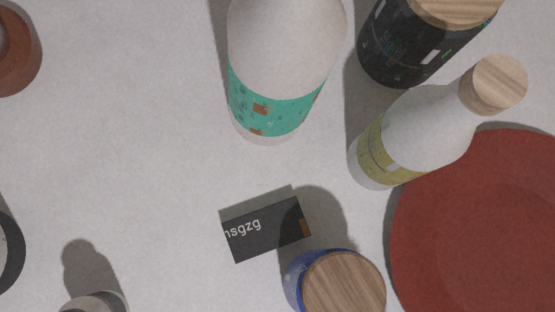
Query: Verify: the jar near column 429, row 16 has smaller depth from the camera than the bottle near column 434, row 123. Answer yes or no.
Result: no
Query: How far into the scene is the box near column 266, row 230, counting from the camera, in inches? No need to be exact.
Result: 18
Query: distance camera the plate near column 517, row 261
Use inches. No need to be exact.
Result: 19
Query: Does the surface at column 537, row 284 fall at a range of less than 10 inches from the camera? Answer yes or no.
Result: no
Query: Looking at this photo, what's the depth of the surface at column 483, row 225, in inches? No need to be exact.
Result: 19
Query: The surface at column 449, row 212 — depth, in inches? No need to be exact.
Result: 19
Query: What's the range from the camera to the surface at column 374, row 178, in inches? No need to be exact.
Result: 18
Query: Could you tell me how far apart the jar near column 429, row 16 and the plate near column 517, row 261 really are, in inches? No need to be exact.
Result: 10
